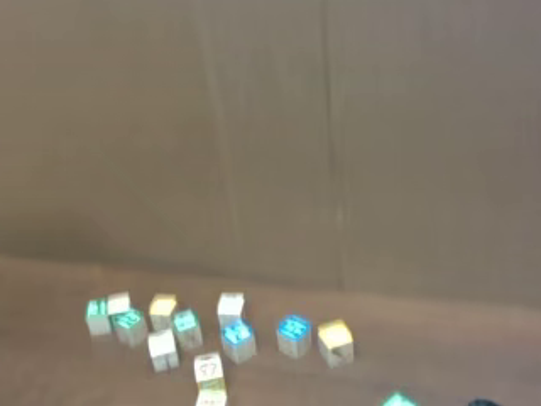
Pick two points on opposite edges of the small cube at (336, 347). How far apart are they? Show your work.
Physical size ~ 4.9 cm
Endpoints: (330, 321), (341, 364)
Size in pixels = sqrt((341 - 330)**2 + (364 - 321)**2) = 44 px
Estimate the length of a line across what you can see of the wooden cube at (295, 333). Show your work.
Physical size ~ 4.9 cm
Endpoints: (295, 315), (295, 357)
Size in pixels = 357 - 315 = 42 px
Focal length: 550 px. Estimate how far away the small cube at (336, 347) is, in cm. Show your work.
Distance = focal length * physical size / size in pixels = 550 * 4.9 / 44 = 61.2 cm
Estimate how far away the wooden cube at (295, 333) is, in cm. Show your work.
Distance = focal length * physical size / size in pixels = 550 * 4.9 / 42 = 64.2 cm
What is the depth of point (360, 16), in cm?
55.6
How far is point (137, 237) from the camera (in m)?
0.87
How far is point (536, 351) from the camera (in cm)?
58.2
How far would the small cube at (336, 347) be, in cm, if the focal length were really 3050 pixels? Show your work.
Distance = focal length * physical size / size in pixels = 3050 * 4.9 / 44 = 339.7 cm
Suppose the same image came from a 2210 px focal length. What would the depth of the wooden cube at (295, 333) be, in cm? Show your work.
Distance = focal length * physical size / size in pixels = 2210 * 4.9 / 42 = 257.8 cm
